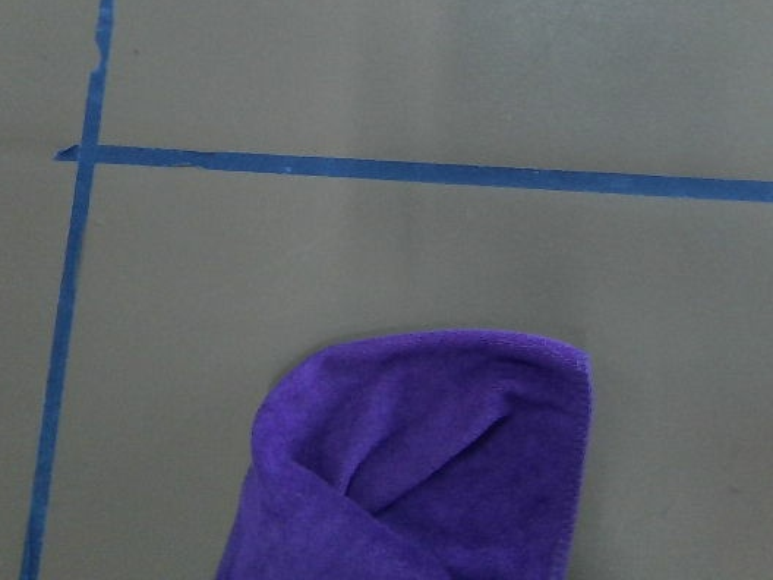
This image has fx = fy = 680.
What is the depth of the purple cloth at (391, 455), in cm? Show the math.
Physical size ≈ 15.2 cm
Edges: (252, 455), (583, 455)
Apparent size = 583 - 252 = 331 px
Distance from the camera = focal length * physical size / apparent size = 680 * 15.2 / 331 = 31.2 cm
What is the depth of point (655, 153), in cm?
32.9
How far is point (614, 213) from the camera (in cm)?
32.9
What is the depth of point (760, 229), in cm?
32.0
